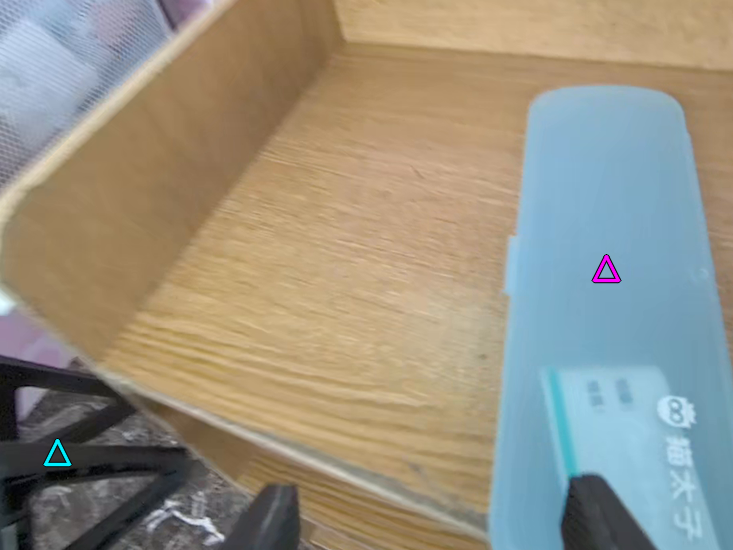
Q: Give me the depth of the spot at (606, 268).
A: 7.9 in
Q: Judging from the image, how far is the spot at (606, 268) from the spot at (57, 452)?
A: 9.0 in
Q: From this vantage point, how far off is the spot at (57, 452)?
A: 9.3 in
